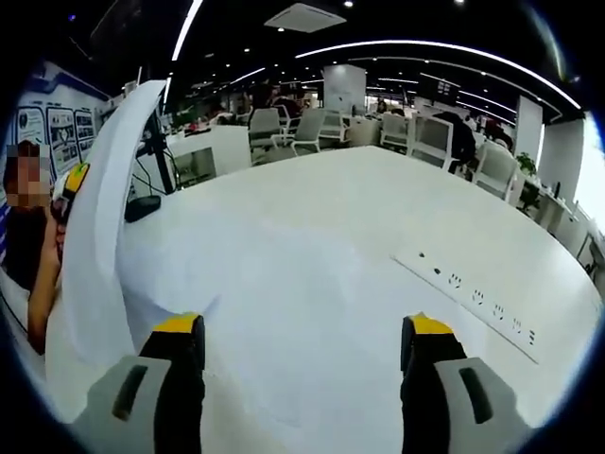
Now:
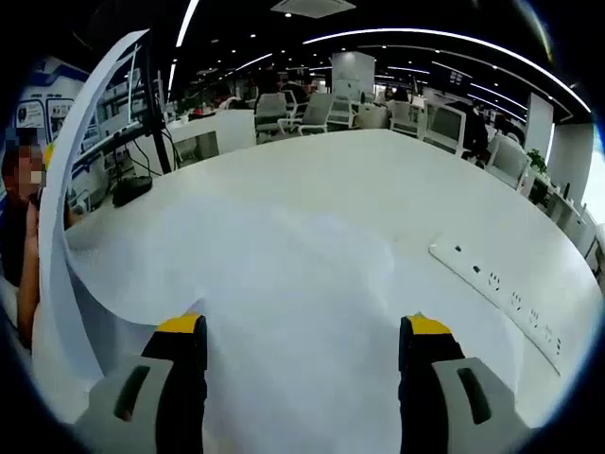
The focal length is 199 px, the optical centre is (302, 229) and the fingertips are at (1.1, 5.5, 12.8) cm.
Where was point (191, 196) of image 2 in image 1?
[196, 214]
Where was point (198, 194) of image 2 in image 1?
[201, 212]
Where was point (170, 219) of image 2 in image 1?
[181, 236]
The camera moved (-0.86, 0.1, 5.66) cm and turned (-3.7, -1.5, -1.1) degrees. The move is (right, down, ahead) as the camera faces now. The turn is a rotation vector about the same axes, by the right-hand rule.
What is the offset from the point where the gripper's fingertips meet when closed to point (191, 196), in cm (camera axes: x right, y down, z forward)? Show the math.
Same point in image 1: (196, 214)
Lens distortion: too large to triangulate
Depth ≈ 27.8 cm
Right of the camera ≈ -17.7 cm
Down from the camera ≈ -5.3 cm
Offset = (right, down, depth) - fingertips = (-17.7, -5.3, 27.8) - (1.1, 5.5, 12.8) = (-18.8, -10.8, 15.0) cm
Between the fingers? no
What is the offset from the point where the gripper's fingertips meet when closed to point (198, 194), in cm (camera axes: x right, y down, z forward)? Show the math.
Same point in image 1: (201, 212)
Lens distortion: too large to triangulate
Depth ≈ 28.0 cm
Right of the camera ≈ -16.6 cm
Down from the camera ≈ -5.6 cm
Offset = (right, down, depth) - fingertips = (-16.6, -5.6, 28.0) - (1.1, 5.5, 12.8) = (-17.7, -11.1, 15.2) cm
Between the fingers? no
